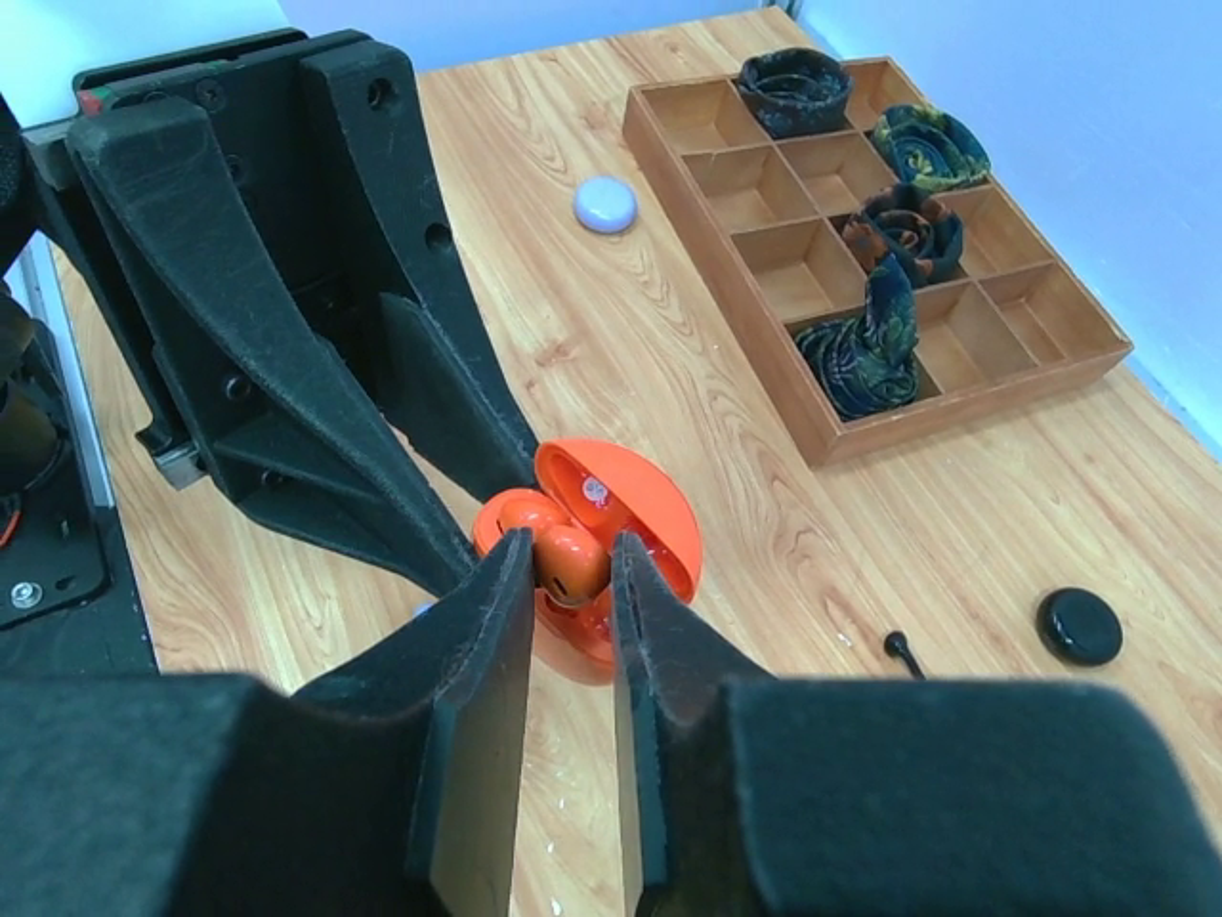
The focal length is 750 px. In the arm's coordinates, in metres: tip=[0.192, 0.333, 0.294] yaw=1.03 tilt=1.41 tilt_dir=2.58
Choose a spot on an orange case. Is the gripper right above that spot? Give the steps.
Orange case: pixel (613, 491)
Spot straight below the gripper: (569, 564)
Error right in the picture ≈ 0.008 m
Error up in the picture ≈ 0.014 m
Picture right, in the arm's axes = (cos(yaw), sin(yaw)) = (cos(1.03), sin(1.03)) = (0.515, 0.857)
Picture up, in the arm's axes = (-sin(yaw), cos(yaw)) = (-0.857, 0.515)
Move = error right · picture right + error up · picture up = 0.008 · (0.515, 0.857) + 0.014 · (-0.857, 0.515) = (-0.008, 0.014) m
New position = tip + move = (0.192, 0.333) + (-0.008, 0.014) = (0.184, 0.347) m
Distance to move = √((-0.008)² + 0.014²) = 0.016 m
Lined up (within 0.02 m)? 0.016 < 0.02, so yes
